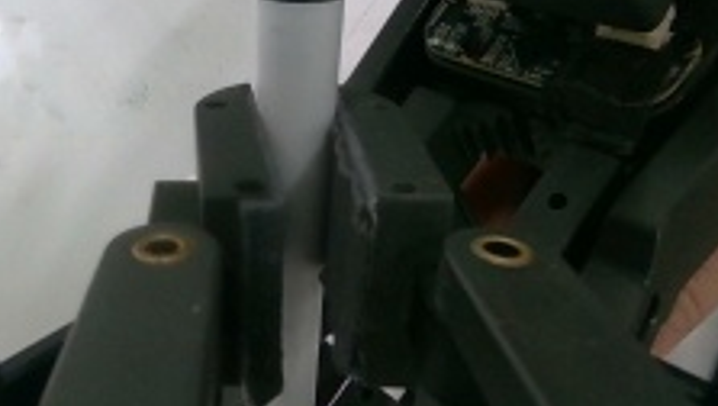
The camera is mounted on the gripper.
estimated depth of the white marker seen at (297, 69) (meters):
0.102
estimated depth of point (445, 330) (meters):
0.083
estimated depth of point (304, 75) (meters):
0.103
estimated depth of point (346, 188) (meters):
0.100
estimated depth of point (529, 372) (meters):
0.064
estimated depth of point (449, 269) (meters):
0.081
